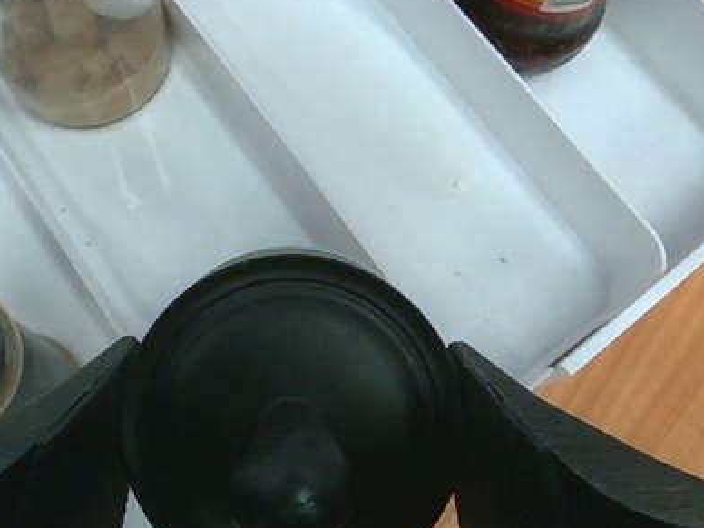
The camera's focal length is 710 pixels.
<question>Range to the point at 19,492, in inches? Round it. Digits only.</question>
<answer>3</answer>
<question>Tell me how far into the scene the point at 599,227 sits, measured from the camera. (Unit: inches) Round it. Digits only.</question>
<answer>10</answer>
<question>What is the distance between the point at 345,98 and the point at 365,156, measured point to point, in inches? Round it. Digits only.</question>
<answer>1</answer>
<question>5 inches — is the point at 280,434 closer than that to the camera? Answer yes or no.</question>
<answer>Yes</answer>
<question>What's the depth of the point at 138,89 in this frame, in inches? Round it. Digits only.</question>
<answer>10</answer>
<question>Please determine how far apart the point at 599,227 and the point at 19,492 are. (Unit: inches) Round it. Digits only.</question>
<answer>9</answer>
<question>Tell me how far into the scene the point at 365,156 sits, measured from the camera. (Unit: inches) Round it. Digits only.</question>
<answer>11</answer>
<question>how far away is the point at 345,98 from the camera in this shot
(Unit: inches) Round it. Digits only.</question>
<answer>11</answer>
